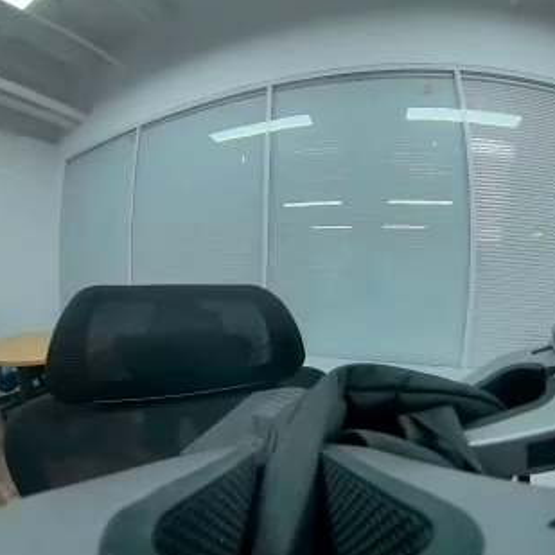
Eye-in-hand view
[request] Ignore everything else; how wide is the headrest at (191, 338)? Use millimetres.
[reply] 168 millimetres
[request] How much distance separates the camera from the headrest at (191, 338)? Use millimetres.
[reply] 384 millimetres
